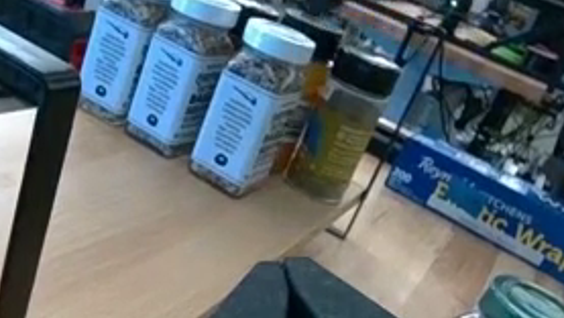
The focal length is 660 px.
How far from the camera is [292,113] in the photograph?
1.458 feet

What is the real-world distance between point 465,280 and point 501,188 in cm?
11.2

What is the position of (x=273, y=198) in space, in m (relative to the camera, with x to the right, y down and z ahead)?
(-0.007, 0.027, 0.445)

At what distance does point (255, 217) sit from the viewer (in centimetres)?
40.9

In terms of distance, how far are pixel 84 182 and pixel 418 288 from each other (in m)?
0.27

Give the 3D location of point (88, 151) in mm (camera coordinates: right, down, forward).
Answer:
(-121, -5, 402)

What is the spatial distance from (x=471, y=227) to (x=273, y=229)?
1.007 feet

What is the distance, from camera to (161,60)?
423mm

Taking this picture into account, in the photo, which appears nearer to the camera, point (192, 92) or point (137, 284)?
point (137, 284)

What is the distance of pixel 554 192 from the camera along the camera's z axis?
68.1cm

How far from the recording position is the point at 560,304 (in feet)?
1.01

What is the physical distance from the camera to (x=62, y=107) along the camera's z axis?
0.13 m

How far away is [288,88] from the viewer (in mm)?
413

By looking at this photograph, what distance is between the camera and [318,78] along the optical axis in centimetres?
46.2

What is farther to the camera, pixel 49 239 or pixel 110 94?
pixel 110 94

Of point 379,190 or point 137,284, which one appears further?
point 379,190

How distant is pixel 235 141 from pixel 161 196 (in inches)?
2.40

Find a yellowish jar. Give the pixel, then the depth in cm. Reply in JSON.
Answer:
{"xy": [330, 135], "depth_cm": 46.4}
